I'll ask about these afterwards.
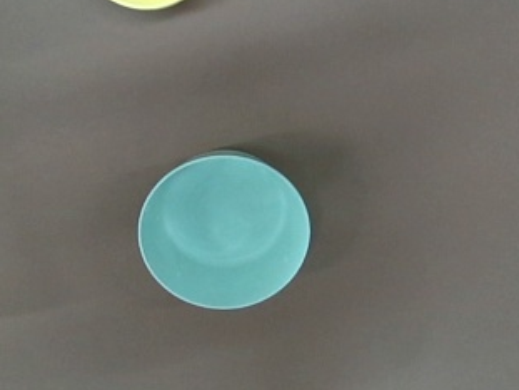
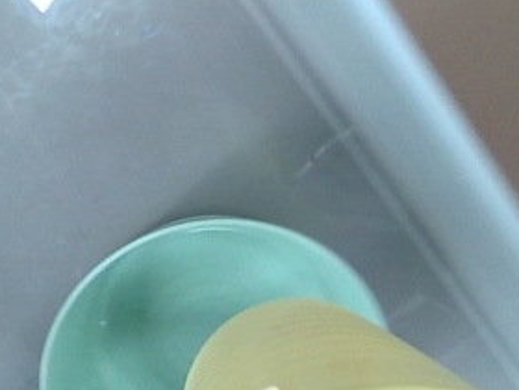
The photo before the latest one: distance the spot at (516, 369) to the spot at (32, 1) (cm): 49.0
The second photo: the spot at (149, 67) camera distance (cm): 26.1
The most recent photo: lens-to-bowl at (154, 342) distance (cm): 28.6
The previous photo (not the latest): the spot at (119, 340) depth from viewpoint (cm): 53.5
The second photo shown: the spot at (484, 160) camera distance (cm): 28.4
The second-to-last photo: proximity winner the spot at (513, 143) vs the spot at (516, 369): spot at (513, 143)
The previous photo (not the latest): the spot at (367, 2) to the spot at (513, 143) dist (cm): 15.6
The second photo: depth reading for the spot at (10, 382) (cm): 29.1
